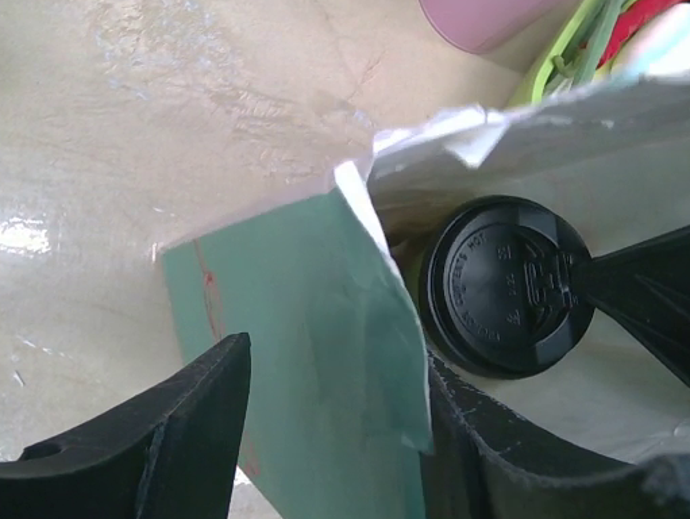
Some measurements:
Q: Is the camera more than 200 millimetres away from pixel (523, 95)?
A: yes
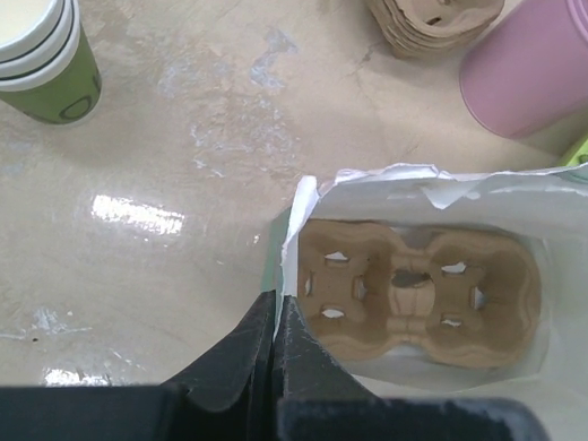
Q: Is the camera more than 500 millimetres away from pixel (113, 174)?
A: no
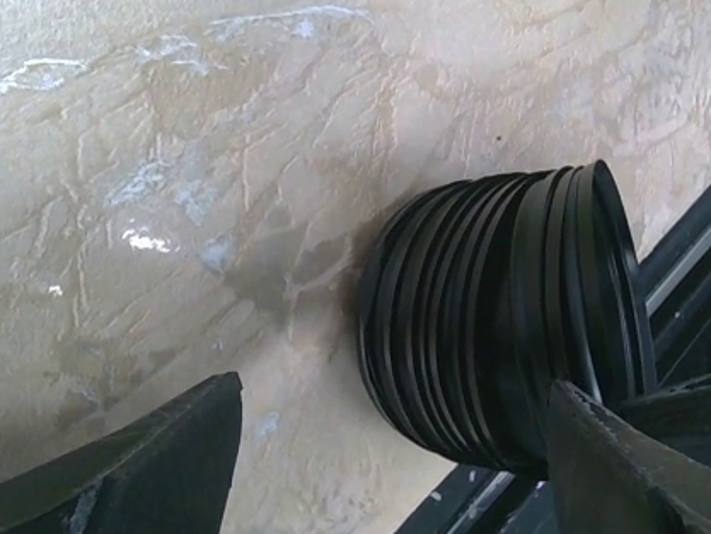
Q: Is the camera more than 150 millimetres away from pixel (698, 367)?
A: yes
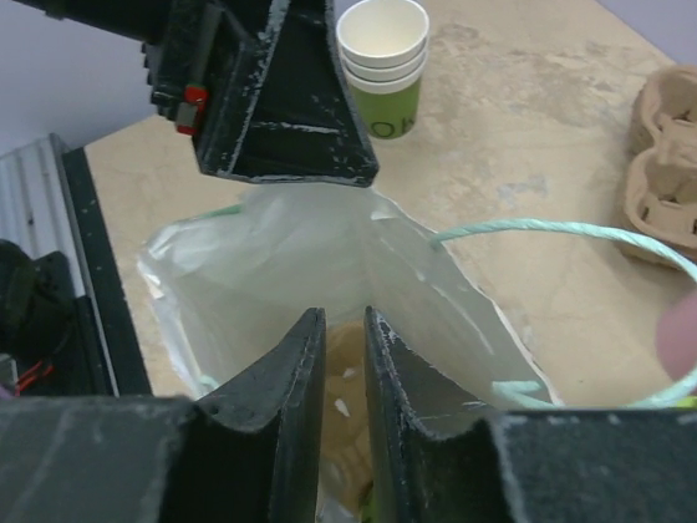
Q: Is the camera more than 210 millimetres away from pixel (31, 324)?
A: yes
